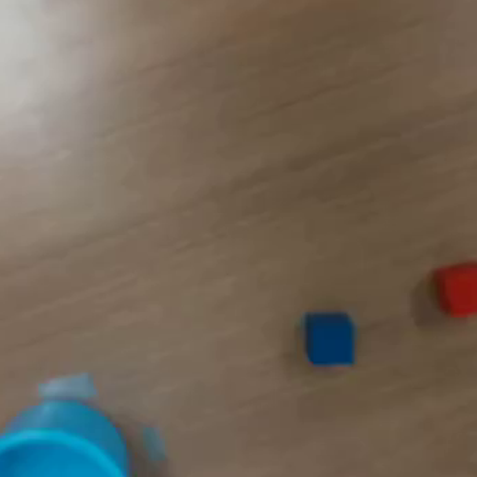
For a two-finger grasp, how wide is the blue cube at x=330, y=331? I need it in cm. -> 3 cm
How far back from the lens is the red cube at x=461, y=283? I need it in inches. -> 19 in
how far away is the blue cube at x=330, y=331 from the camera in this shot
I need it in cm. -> 49 cm
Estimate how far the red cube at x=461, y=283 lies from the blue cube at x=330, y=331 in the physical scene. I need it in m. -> 0.08 m
